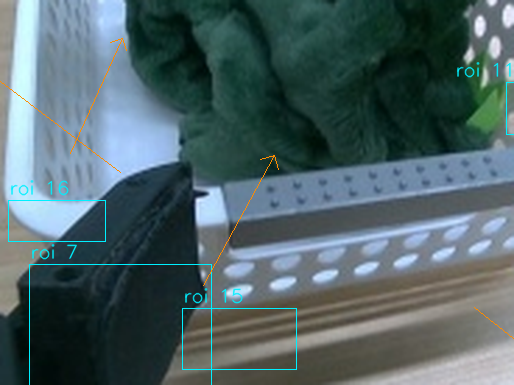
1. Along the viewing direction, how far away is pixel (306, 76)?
17.8 cm
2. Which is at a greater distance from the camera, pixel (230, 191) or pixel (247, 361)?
pixel (247, 361)
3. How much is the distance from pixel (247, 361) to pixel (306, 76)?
9.2 cm
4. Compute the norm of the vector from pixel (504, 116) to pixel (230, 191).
13.5 cm
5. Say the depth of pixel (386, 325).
20.5 cm
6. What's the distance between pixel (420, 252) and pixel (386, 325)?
2.8 cm
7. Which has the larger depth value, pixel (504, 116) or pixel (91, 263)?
pixel (504, 116)
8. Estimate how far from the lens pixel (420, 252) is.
19.7 cm
